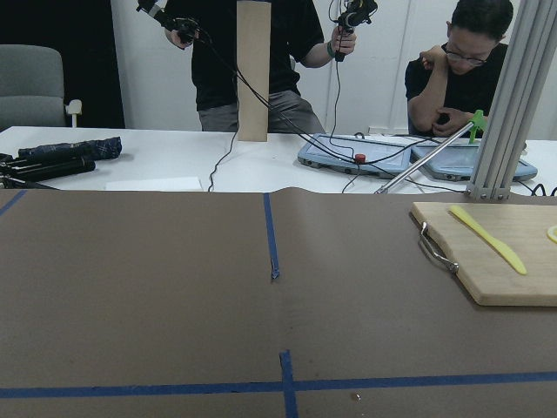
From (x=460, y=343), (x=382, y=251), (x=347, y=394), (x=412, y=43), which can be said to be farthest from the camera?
(x=412, y=43)

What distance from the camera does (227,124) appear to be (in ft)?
4.91

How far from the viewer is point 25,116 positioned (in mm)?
2060

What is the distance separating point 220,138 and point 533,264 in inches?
38.21

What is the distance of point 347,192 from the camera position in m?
0.97

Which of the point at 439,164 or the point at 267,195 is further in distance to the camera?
the point at 439,164

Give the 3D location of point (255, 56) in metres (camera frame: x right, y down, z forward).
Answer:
(-0.068, -0.448, 1.170)

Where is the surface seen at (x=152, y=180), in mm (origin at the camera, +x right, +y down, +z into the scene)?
(-302, -73, 968)

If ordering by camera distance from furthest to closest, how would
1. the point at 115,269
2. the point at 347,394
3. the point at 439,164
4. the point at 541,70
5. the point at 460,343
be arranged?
the point at 439,164
the point at 541,70
the point at 115,269
the point at 460,343
the point at 347,394

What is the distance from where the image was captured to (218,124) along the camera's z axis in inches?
59.77

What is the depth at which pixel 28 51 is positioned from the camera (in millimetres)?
2019

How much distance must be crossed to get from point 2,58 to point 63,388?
2.23 metres

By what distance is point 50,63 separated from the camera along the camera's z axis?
2064 millimetres

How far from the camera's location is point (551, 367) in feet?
1.28

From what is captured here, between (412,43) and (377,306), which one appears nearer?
(377,306)

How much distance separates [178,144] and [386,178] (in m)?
0.62

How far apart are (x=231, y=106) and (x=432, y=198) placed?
995 millimetres

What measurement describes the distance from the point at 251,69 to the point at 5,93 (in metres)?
1.60

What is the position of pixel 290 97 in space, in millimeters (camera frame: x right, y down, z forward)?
(43, -435, 1553)

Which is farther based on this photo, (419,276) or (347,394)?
(419,276)

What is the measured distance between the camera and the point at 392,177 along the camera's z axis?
1035mm

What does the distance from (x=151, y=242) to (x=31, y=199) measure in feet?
0.81

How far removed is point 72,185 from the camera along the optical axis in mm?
925
